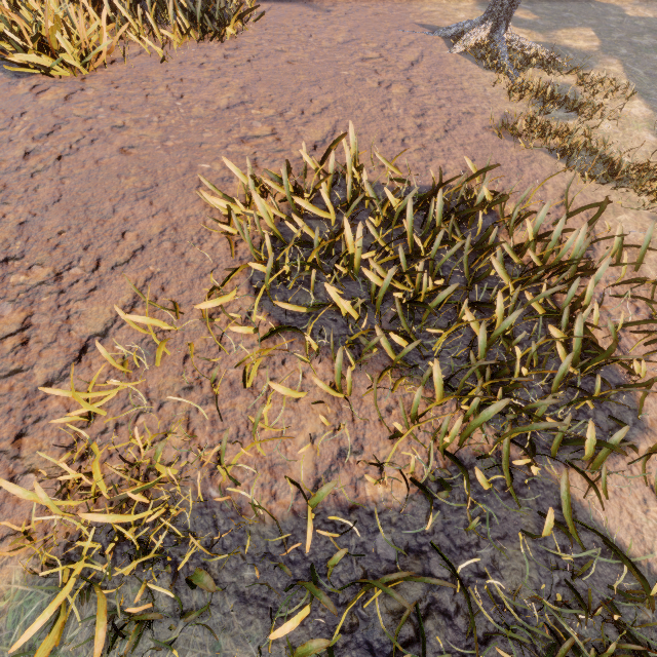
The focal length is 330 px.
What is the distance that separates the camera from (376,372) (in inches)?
150

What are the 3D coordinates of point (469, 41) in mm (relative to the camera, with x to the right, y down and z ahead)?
(4018, -8168, 9352)

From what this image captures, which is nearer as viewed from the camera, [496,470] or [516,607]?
[516,607]

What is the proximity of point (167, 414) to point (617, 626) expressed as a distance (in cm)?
441

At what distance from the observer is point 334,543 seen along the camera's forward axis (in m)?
2.74

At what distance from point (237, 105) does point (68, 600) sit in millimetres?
7799

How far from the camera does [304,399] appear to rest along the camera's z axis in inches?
139

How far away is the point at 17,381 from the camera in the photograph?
3.48m

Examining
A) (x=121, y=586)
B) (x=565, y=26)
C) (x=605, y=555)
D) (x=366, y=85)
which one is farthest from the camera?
(x=565, y=26)

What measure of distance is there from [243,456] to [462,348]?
2.83m

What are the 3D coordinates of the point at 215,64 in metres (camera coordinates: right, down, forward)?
(-2.61, -6.09, 7.56)

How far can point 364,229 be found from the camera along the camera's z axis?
5074 mm

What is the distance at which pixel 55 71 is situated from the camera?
6199mm

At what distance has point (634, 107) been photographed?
8062 millimetres

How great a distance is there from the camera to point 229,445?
3.21 m

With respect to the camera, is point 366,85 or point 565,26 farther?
point 565,26

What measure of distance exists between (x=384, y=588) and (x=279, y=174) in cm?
567

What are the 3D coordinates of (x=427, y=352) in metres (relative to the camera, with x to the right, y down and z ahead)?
(1.21, 0.29, 4.02)

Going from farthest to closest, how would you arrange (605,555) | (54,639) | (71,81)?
(71,81)
(605,555)
(54,639)

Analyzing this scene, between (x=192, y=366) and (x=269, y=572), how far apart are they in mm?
2084

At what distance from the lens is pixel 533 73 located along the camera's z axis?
8.86m

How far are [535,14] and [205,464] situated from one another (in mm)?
16853

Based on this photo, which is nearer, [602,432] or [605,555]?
[605,555]
